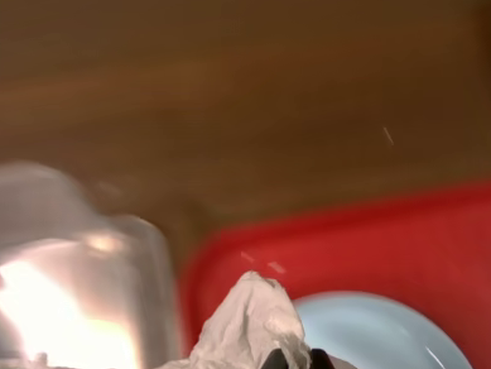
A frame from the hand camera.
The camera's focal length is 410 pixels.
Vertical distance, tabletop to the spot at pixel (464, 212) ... 0 centimetres
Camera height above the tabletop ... 29 centimetres
